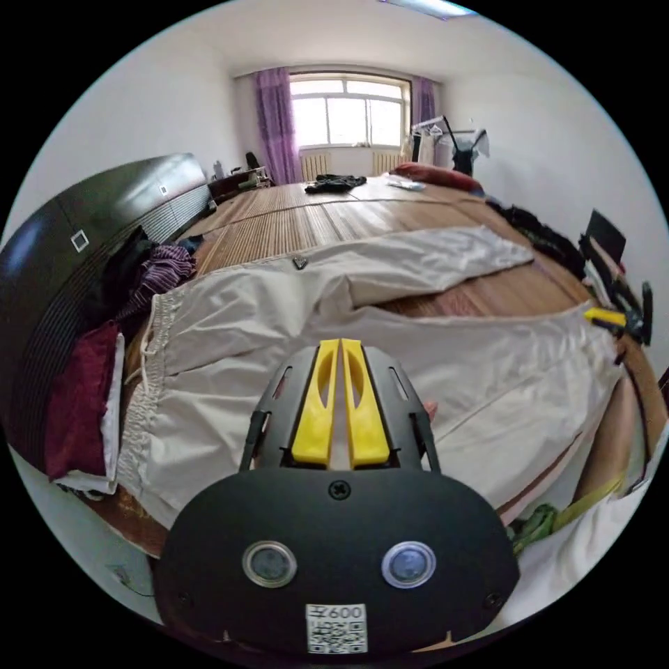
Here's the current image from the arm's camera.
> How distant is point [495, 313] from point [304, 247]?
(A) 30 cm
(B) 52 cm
B
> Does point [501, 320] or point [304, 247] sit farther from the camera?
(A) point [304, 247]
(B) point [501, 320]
A
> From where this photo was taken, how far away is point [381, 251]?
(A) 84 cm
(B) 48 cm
B
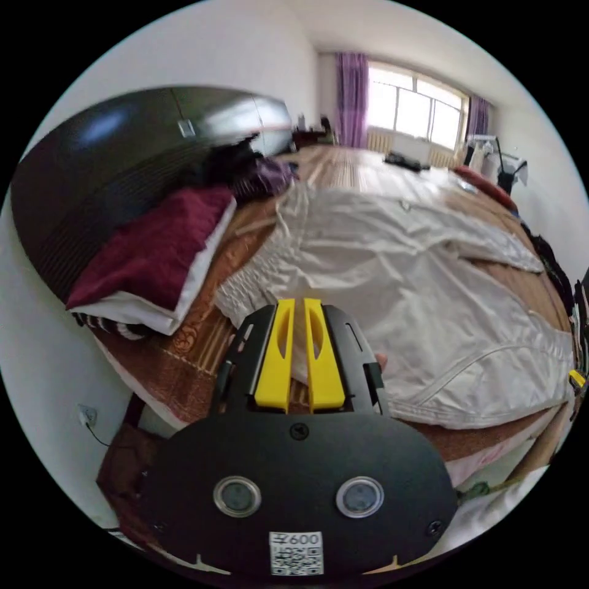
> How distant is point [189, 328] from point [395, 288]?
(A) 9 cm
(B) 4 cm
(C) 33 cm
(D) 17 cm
C
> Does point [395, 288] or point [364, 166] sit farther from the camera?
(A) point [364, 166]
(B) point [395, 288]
A
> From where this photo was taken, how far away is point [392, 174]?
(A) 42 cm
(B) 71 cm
B
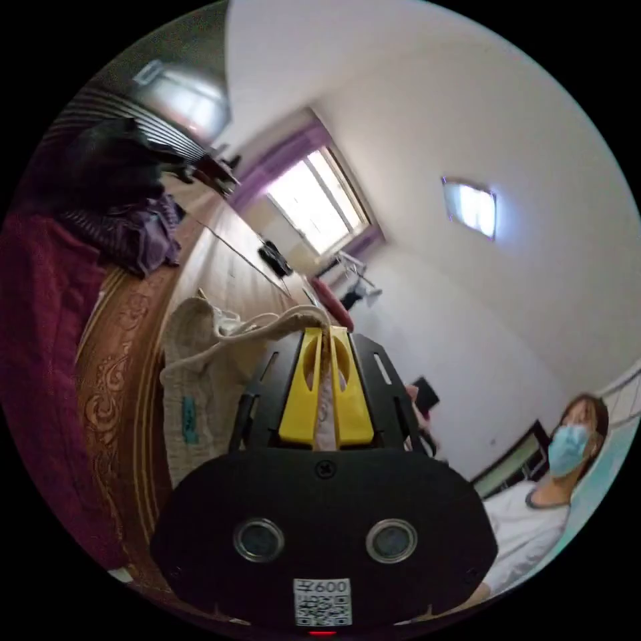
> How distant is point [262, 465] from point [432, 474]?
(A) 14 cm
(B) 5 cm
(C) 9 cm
B
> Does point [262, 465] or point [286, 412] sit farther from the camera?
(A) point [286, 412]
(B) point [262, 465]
A
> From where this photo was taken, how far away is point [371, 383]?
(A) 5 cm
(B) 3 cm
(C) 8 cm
C
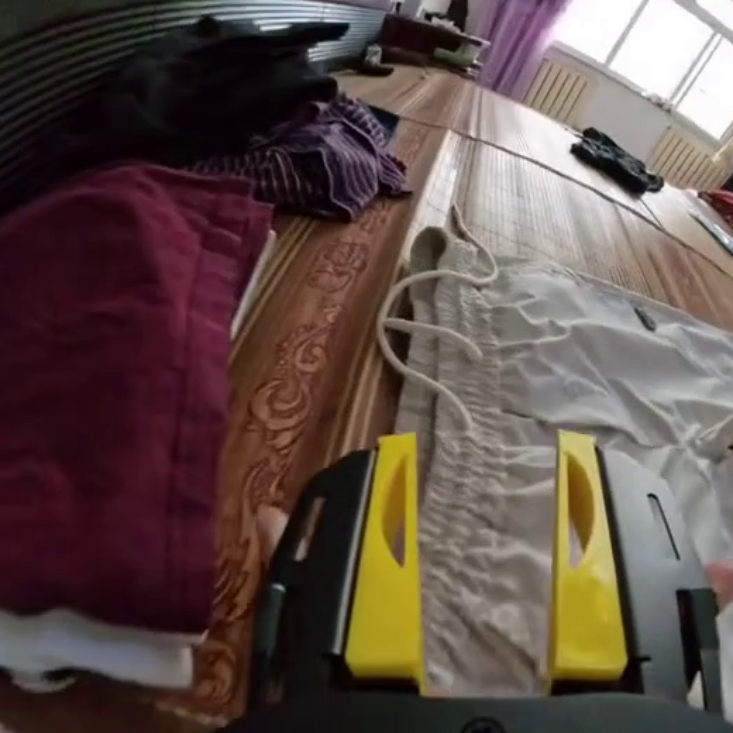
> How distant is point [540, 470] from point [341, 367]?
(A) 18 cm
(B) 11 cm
A
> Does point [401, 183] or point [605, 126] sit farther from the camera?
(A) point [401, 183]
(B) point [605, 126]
B
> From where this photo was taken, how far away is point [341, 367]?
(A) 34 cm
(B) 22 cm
A
